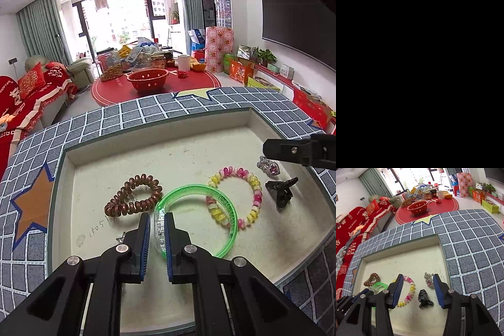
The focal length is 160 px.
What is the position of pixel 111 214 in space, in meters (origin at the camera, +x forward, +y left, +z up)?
(0.136, 0.052, -0.042)

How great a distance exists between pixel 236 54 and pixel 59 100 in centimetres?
251.2

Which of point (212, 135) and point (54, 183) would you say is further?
point (212, 135)

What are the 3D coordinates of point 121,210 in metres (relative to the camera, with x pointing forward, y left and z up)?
(0.137, 0.042, -0.039)

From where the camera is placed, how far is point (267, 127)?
0.648 feet

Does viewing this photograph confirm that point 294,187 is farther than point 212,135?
No

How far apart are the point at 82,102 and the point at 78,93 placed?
410 millimetres

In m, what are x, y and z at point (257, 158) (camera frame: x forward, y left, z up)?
(0.193, -0.123, 0.015)

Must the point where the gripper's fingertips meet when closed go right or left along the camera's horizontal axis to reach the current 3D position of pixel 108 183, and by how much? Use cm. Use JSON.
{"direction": "left", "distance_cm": 6.2}

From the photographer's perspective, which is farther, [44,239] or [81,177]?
[81,177]

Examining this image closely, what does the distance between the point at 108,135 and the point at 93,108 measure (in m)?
1.65

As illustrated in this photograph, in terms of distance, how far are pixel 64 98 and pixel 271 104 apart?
204.5 centimetres

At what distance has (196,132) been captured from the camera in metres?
0.22

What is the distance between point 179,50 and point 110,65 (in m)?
2.95

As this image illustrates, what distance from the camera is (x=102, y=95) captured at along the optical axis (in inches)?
26.75

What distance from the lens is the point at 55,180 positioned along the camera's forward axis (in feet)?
0.49

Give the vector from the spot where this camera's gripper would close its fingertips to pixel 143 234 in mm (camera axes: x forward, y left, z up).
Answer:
(-40, 6, 2)

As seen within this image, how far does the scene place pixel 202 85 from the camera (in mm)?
644

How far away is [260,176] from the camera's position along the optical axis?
174 mm

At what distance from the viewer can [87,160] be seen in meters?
0.20

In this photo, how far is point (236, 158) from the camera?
194 mm

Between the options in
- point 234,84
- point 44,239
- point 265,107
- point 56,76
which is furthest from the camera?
point 234,84

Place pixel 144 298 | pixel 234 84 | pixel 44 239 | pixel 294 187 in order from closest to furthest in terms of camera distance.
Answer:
pixel 144 298 < pixel 44 239 < pixel 294 187 < pixel 234 84

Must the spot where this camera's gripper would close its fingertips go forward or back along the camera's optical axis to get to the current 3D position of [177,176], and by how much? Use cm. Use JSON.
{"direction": "forward", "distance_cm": 5.2}

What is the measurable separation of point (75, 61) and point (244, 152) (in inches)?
115.25

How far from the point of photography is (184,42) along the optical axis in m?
2.53

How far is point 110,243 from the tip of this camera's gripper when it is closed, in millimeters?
55
